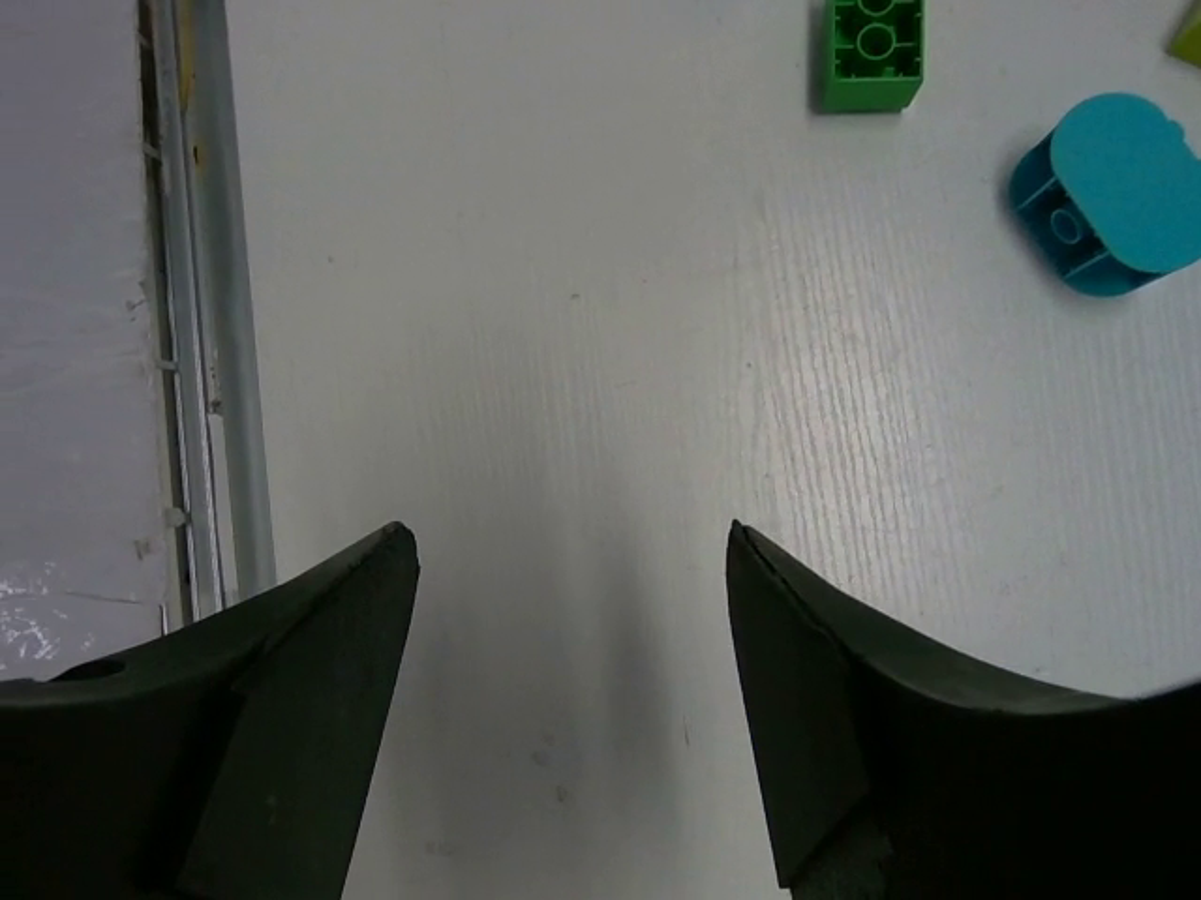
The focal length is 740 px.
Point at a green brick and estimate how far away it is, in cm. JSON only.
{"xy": [873, 36], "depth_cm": 26.2}
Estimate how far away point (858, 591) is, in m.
0.269
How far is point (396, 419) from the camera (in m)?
0.292
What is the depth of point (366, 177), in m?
0.299
